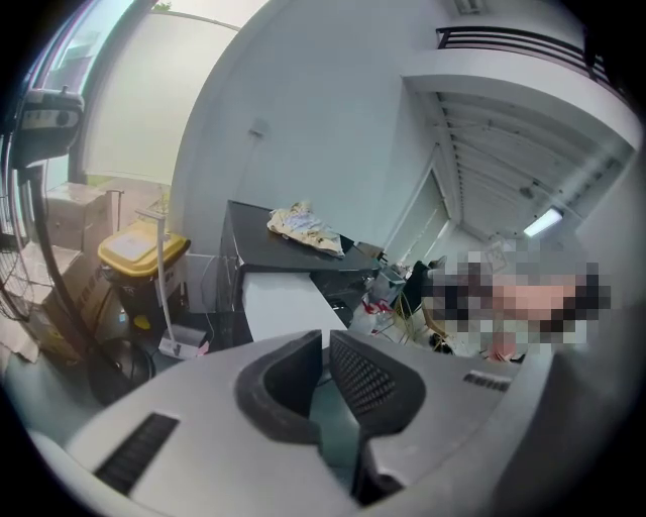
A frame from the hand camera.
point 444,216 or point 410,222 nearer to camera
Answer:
point 410,222
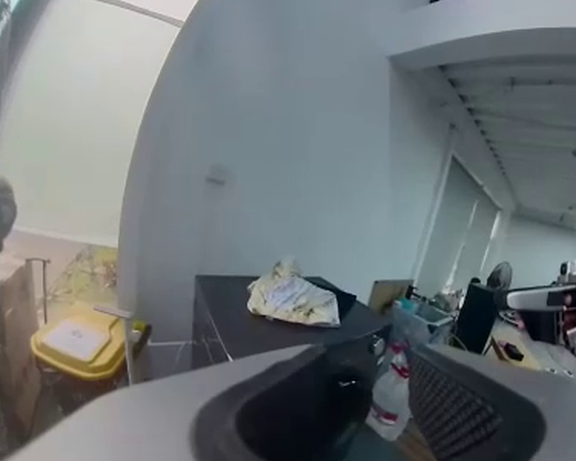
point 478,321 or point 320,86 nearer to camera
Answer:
point 320,86
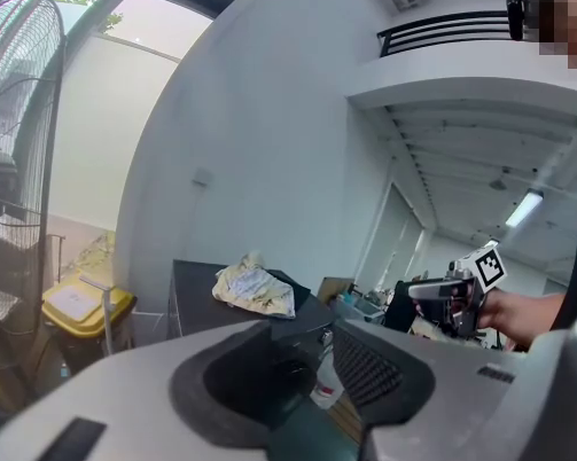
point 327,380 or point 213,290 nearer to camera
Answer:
point 213,290
